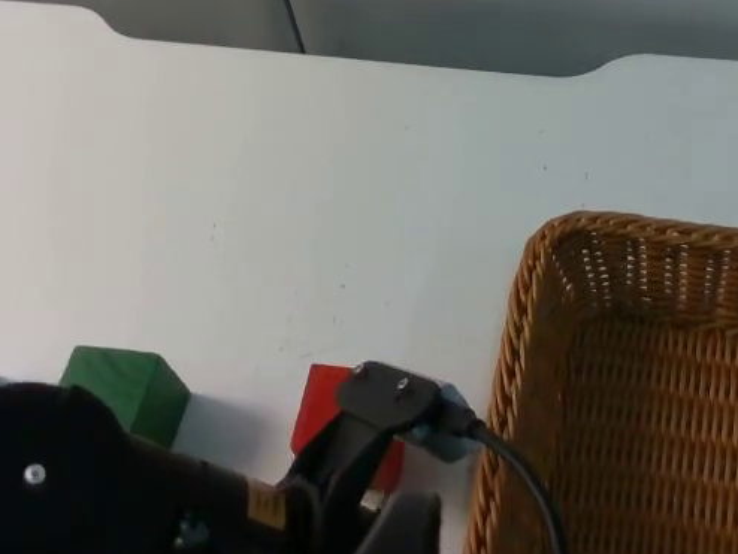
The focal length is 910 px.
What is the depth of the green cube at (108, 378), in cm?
48.7
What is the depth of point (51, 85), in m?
0.685
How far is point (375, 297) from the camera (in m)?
0.568
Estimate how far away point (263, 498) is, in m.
0.320
